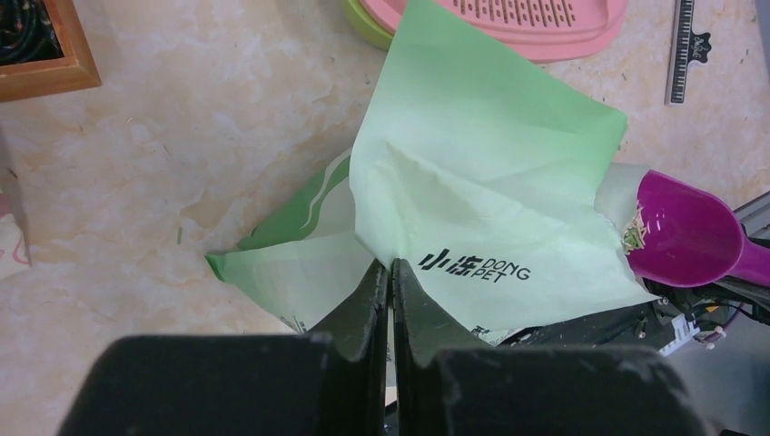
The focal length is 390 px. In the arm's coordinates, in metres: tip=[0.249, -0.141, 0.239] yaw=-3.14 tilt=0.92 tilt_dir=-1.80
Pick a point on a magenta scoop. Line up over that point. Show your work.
Magenta scoop: at (698, 250)
Where the gripper would land: (319, 242)
Error right in the image ≈ 0.207 m
Error up in the image ≈ 0.002 m
Image right, in the arm's axes = (cos(yaw), sin(yaw)) = (cos(-3.14), sin(-3.14)) = (-1.000, -0.002)
Image up, in the arm's axes = (-sin(yaw), cos(yaw)) = (0.002, -1.000)
Move = error right × image right + error up × image up = 0.207 × (-1.000, -0.002) + 0.002 × (0.002, -1.000) = (-0.207, -0.002) m
New position = tip + move = (0.249, -0.141) + (-0.207, -0.002) = (0.042, -0.143) m
Distance to move = √((-0.207)² + (-0.002)²) = 0.207 m
Lined up before moving (within 0.02 m)? 0.207 ≥ 0.02, so no
